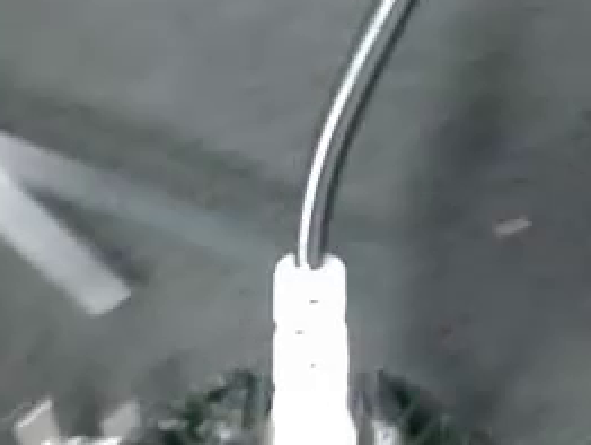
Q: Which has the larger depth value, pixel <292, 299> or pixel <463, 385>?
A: pixel <463, 385>
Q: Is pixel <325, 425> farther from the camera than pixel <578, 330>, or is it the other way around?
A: pixel <578, 330>
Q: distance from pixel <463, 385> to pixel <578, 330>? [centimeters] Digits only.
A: 1.9
